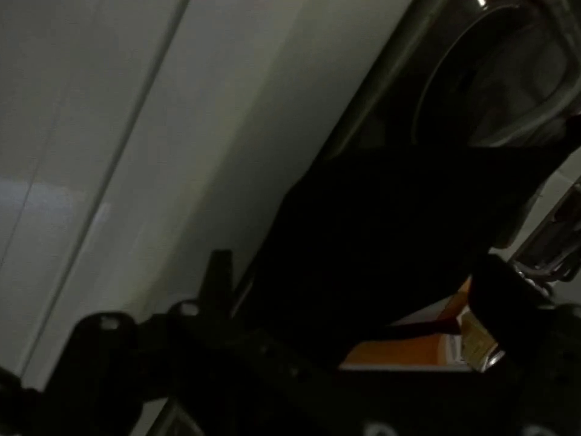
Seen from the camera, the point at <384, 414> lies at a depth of 7.3 centimetres.
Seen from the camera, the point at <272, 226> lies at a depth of 19.3 centimetres.
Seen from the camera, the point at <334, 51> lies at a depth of 15.7 centimetres.
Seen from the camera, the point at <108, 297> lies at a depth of 16.8 centimetres.
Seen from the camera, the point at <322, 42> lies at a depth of 15.1 centimetres.
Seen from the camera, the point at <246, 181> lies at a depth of 16.7 centimetres.
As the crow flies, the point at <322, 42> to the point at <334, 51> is 0.8 centimetres.
